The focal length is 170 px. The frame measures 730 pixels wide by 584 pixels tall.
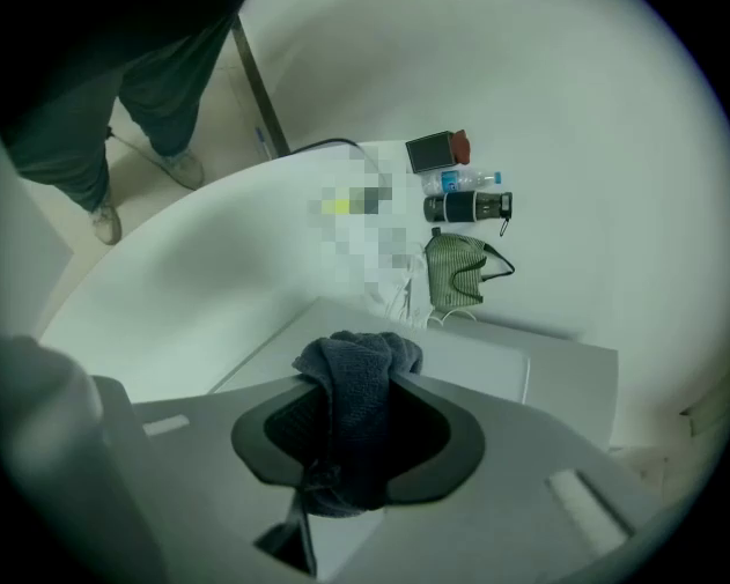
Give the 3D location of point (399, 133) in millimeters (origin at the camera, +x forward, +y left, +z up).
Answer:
(431, -112, 506)

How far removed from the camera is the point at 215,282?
0.509ft

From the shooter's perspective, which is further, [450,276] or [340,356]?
[450,276]

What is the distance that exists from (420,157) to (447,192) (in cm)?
13.0

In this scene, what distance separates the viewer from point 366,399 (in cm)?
8.8

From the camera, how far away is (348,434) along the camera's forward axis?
8.4 cm

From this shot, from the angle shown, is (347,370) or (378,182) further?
(378,182)

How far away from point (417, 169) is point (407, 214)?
141mm

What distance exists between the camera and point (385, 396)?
91 millimetres

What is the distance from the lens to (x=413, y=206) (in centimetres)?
45.3

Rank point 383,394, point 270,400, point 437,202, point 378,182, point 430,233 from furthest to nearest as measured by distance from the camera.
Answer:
point 430,233, point 437,202, point 378,182, point 383,394, point 270,400

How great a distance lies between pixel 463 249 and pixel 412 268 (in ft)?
0.588

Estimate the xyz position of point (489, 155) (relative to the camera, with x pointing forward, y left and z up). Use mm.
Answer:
(339, -345, 373)

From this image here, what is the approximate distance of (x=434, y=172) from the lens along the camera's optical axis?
443 mm

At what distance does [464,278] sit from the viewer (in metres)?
0.503

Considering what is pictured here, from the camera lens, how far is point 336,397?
0.287 feet

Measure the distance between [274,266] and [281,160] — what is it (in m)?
0.141

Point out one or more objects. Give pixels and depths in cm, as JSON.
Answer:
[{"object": "bunched dark cloth", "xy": [354, 396], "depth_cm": 8.8}]
